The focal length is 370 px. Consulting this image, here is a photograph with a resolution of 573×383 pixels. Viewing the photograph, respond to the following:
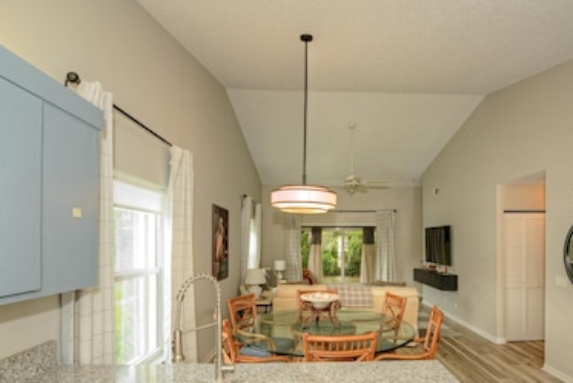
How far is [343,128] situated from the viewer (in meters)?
6.40

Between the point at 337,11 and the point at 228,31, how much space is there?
96 centimetres

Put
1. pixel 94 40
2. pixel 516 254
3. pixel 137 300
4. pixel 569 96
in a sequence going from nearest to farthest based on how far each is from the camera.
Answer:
1. pixel 94 40
2. pixel 137 300
3. pixel 569 96
4. pixel 516 254

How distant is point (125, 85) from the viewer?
2594 millimetres

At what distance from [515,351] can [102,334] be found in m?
4.80

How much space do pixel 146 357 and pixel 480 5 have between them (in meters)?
3.64

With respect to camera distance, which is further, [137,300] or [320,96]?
[320,96]

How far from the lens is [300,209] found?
12.4ft

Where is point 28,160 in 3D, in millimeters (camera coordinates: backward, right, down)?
(-1355, -851, -84)

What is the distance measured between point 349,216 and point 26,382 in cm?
757

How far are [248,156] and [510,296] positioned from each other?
4.97 metres

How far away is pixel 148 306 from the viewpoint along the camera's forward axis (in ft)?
9.49

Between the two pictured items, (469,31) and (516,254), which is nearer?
(469,31)

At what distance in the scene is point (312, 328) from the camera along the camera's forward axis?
3083 millimetres

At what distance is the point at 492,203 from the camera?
4.92 meters

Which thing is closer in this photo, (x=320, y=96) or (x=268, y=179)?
(x=320, y=96)

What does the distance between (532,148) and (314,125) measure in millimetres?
3307

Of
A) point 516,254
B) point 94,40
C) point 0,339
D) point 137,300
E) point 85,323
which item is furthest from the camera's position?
point 516,254

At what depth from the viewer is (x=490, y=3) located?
2772 millimetres

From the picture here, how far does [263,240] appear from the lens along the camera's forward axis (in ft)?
28.5

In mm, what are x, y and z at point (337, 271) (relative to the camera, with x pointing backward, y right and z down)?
(-8938, 1328, 2069)

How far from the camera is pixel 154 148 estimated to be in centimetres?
291

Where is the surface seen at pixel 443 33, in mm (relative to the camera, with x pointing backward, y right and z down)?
(-3230, 1370, -1324)
